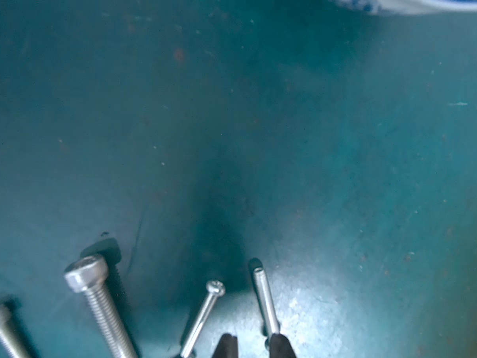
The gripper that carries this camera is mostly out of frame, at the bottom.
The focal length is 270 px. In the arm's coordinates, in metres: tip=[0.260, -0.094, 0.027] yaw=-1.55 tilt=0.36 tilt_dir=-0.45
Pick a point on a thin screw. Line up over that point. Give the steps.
Thin screw: pixel (265, 299)
Where the gripper would land: (248, 319)
Offset right in the picture ≈ 0.007 m
Offset up in the picture ≈ 0.009 m
Picture right, in the arm's axes = (cos(yaw), sin(yaw)) = (cos(-1.55), sin(-1.55)) = (0.021, -1.000)
Picture up, in the arm's axes = (-sin(yaw), cos(yaw)) = (1.000, 0.021)
Move = offset right × picture right + offset up × picture up = 0.007 × (0.021, -1.000) + 0.009 × (1.000, 0.021) = (0.009, -0.007) m
Target = tip + move = (0.260, -0.094) + (0.009, -0.007) = (0.269, -0.101) m
Length of the move = √(0.009² + (-0.007)²) = 0.011 m
Lined up before the move (within 0.02 m)? 0.011 < 0.02, so yes
